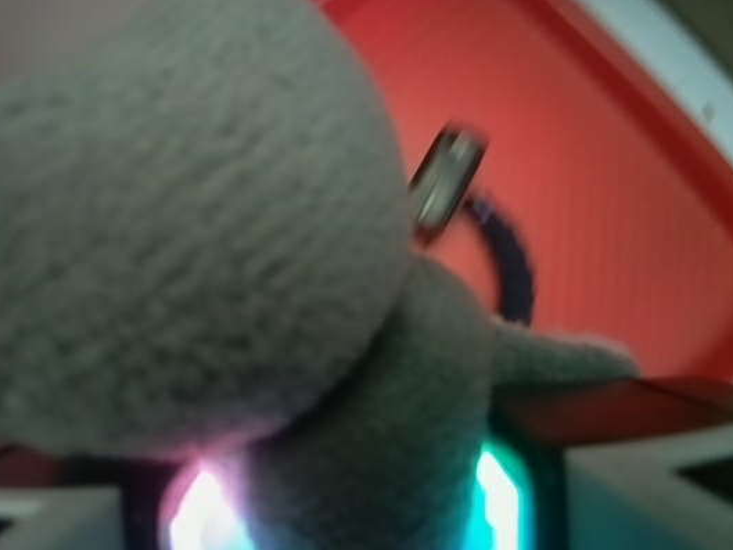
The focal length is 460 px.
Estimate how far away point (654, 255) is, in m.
0.232
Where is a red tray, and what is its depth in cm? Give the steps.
Location: (640, 196)
Edge pixels: (496, 209), (652, 80)
Size in pixels = √((652 − 496)² + (209 − 80)²) = 202 px
Physical size ≈ 10.4 cm
Distance = focal length × physical size ÷ size in pixels = 460 × 10.4 ÷ 202 = 23.7 cm
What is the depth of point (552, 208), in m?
0.237
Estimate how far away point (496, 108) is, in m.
0.241
